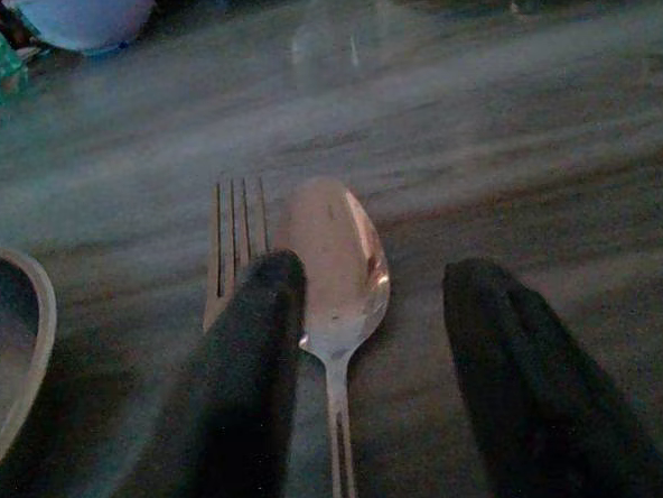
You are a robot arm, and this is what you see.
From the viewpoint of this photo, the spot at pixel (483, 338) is 7.9 cm away.
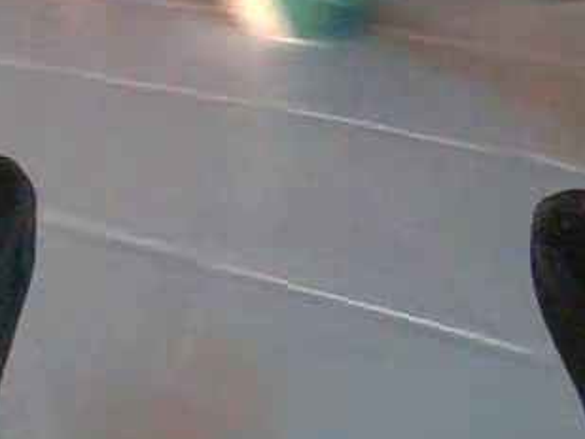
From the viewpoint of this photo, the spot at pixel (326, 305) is 22.6 cm away.
